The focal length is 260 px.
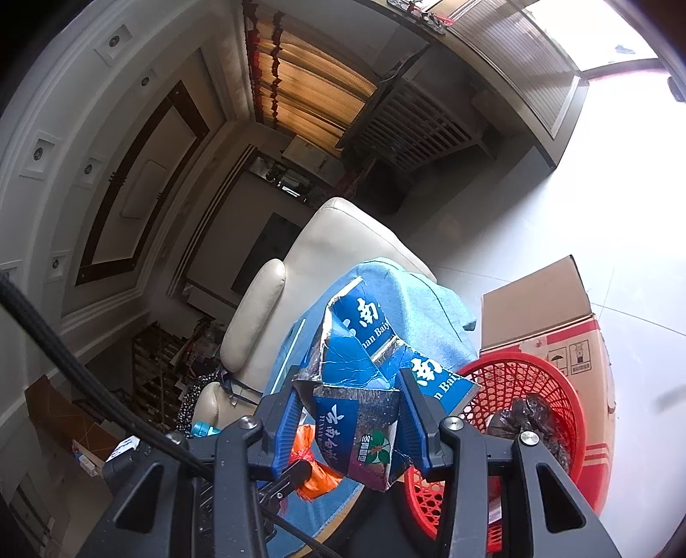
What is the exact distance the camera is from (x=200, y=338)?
145.84 inches

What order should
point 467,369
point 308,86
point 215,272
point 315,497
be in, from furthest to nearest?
point 215,272 > point 308,86 > point 467,369 > point 315,497

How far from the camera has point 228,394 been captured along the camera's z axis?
1.176m

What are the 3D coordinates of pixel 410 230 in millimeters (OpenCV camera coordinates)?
(549, -624, 2173)

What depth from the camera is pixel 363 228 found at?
41.64 inches

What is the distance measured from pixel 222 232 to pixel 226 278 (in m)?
0.886

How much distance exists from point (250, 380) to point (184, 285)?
4.444 meters

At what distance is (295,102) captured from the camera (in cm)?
302.2

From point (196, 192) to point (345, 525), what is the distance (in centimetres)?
513.9

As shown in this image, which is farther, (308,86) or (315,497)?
(308,86)

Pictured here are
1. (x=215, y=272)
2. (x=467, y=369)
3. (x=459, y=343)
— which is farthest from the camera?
(x=215, y=272)

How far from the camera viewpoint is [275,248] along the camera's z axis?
15.786ft

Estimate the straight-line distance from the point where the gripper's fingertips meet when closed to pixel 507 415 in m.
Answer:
0.213

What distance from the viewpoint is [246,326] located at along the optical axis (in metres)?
1.060

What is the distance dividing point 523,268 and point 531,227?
223 mm

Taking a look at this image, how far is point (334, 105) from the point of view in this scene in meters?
2.796

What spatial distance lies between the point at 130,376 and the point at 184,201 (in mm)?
3129

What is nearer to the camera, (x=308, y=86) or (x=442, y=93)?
(x=442, y=93)

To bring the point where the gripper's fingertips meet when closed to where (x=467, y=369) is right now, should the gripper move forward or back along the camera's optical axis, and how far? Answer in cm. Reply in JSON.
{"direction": "forward", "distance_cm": 19.1}

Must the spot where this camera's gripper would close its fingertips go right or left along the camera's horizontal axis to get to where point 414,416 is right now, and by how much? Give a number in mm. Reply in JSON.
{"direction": "right", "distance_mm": 22}

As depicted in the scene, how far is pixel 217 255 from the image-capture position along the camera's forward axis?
181.75 inches

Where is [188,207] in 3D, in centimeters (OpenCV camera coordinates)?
(-289.3, -175.2, 398.6)

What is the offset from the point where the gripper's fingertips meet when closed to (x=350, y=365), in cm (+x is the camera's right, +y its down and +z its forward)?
(0.0, -1.0, -1.9)

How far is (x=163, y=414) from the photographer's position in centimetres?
265.9

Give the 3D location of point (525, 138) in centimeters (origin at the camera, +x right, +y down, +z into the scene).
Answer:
(115.3, -106.6, 117.5)

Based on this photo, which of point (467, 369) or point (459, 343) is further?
point (459, 343)

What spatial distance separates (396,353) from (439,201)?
6.907ft
